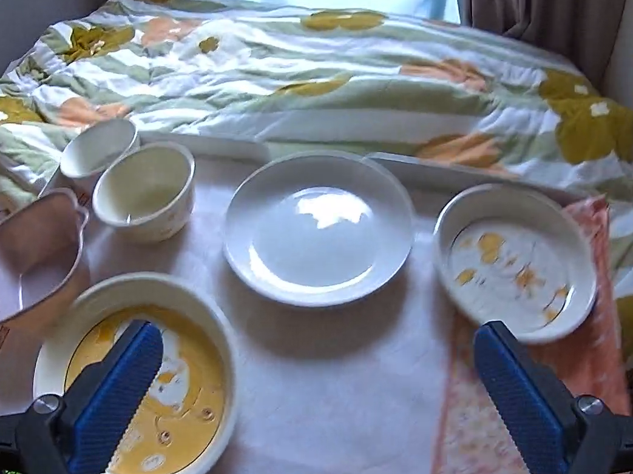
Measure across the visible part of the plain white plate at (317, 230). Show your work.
Actual size ≈ 18.4 cm
Edge pixels: (224, 229), (413, 229)
Apparent size = 413 − 224 = 189 px
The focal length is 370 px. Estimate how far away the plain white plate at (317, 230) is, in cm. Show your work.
Depth = focal length × actual size ÷ apparent size = 370 × 18.4 ÷ 189 = 36.0 cm
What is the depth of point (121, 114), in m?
0.90
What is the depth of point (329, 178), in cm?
40.6
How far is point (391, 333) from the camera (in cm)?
30.4
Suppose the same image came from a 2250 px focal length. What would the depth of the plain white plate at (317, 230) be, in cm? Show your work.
Depth = focal length × actual size ÷ apparent size = 2250 × 18.4 ÷ 189 = 219.0 cm
